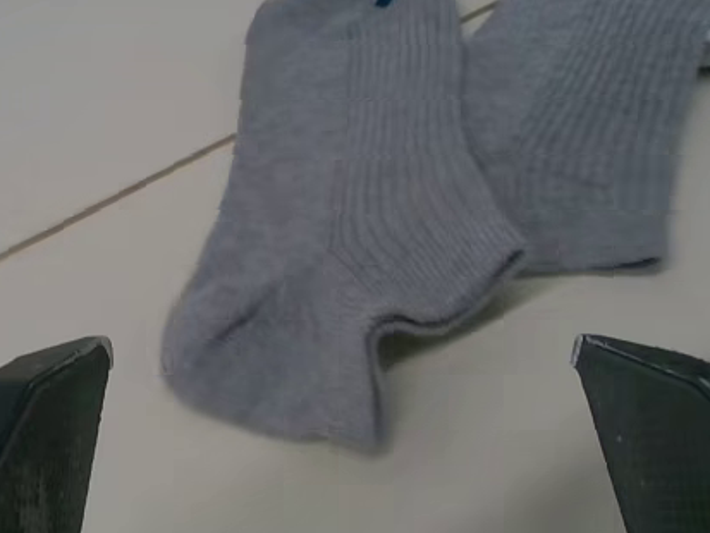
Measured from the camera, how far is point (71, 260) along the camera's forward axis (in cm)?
24.2

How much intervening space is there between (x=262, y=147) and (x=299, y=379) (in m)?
0.096

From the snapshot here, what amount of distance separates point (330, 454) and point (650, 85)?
135 mm

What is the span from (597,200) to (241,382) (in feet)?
0.339

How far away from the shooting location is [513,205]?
184 mm

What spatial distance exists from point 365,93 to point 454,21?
1.82 inches

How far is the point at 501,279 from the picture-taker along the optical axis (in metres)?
0.166

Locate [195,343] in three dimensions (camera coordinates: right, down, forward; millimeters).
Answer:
(-44, 21, 180)

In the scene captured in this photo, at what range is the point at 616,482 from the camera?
0.313 feet

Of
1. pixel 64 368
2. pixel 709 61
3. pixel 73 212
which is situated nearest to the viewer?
pixel 64 368

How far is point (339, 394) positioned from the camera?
163mm

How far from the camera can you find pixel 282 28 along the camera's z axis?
280 millimetres

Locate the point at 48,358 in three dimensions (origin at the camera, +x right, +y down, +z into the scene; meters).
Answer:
(-0.039, 0.012, 0.083)

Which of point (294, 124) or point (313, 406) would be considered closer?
point (313, 406)

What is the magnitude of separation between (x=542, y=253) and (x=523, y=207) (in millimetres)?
15

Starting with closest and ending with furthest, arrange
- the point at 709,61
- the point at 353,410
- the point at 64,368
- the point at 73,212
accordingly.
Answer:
the point at 64,368 → the point at 353,410 → the point at 709,61 → the point at 73,212

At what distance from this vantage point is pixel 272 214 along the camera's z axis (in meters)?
0.203

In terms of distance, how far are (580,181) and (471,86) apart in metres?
0.050

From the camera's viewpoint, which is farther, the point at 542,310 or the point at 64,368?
the point at 542,310

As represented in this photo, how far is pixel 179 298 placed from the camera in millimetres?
207

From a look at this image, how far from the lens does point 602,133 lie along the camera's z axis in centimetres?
19.5

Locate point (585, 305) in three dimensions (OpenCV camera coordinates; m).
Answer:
(0.055, 0.009, 0.168)
